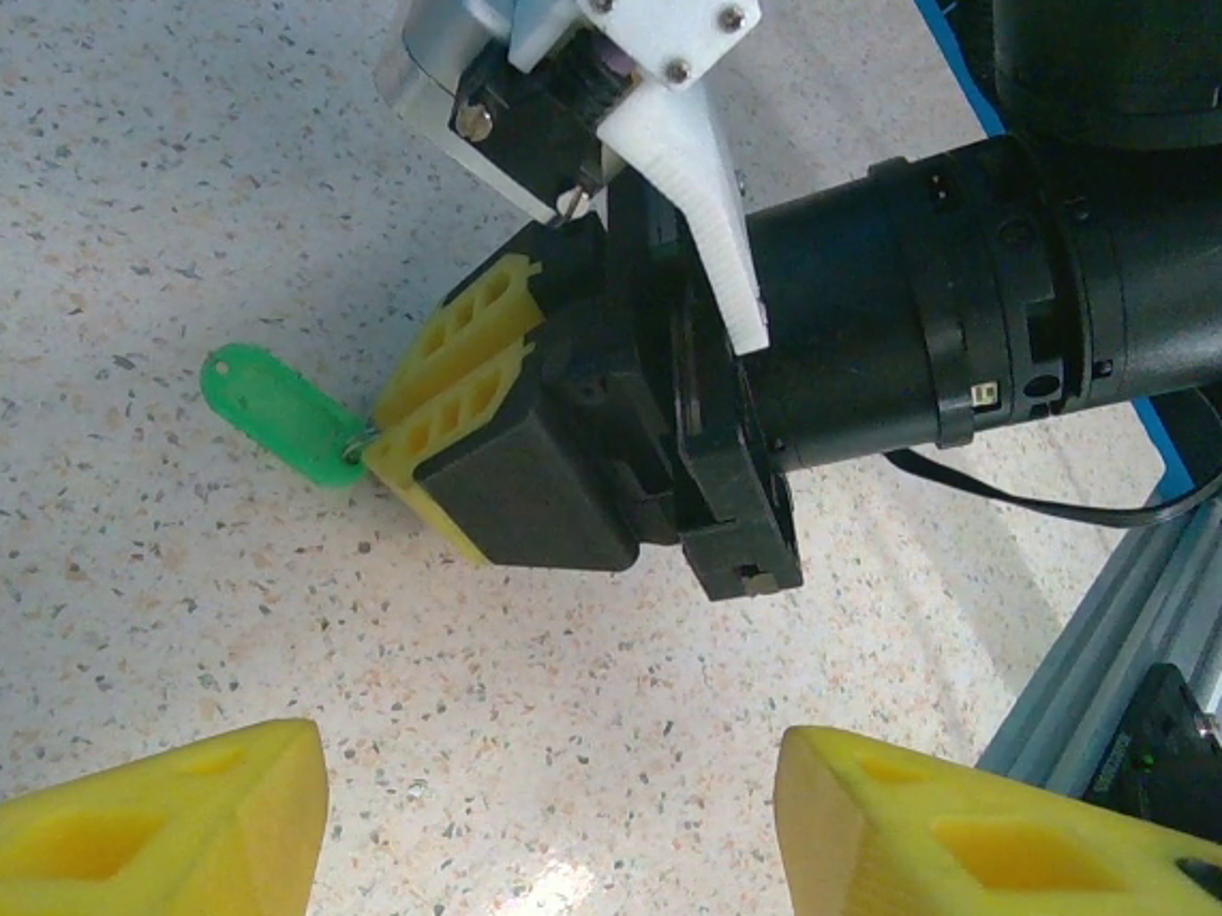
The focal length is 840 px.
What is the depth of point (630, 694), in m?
0.252
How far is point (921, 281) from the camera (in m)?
0.149
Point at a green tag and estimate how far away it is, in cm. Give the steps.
Position in the image: (260, 394)
Opposite edges: (208, 358), (365, 470)
Span in pixels = sqrt((365 - 208)**2 + (470 - 358)**2) = 193 px
True span ~ 4.9 cm
Depth = focal length * true span / span in pixels = 840 * 4.9 / 193 = 21.3 cm
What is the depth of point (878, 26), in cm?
51.6
